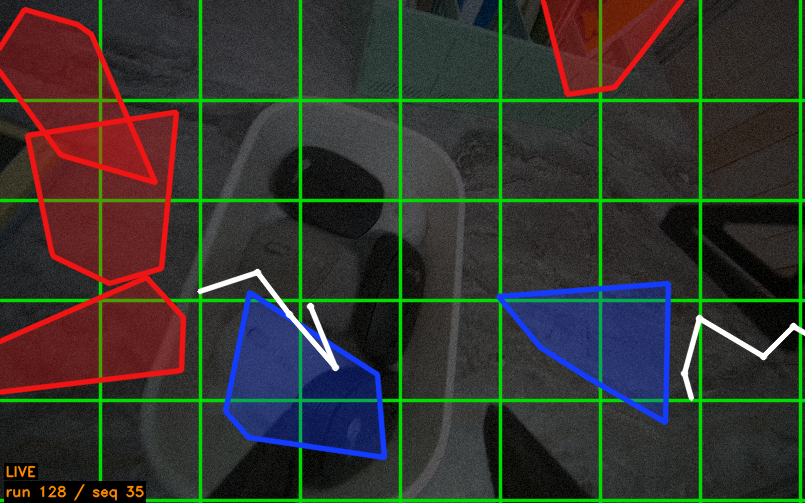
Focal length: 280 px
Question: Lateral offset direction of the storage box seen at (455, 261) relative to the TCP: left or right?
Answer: right

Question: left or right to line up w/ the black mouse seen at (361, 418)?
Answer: left

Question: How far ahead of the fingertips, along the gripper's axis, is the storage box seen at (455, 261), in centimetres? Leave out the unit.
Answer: 12.2

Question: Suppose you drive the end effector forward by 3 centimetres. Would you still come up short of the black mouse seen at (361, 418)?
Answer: Yep

